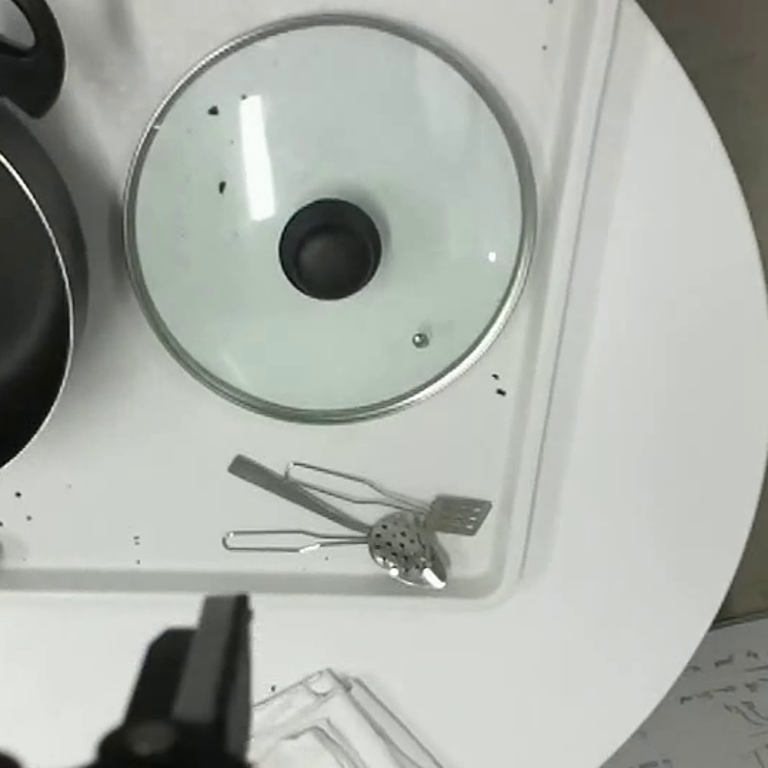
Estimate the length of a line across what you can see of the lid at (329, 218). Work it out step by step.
Physical size ≈ 24.5 cm
Edge pixels: (148, 128), (509, 309)
Apparent size = √((509 − 148)² + (309 − 128)²) = 404 px
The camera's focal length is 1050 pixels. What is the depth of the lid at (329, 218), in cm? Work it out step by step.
Distance from the camera = focal length × physical size ÷ apparent size = 1050 × 24.5 ÷ 404 = 63.7 cm
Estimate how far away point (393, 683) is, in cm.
79.5
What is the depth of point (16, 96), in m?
0.504
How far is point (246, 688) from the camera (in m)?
0.136
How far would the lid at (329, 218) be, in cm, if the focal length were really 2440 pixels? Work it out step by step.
Distance from the camera = focal length × physical size ÷ apparent size = 2440 × 24.5 ÷ 404 = 148.0 cm
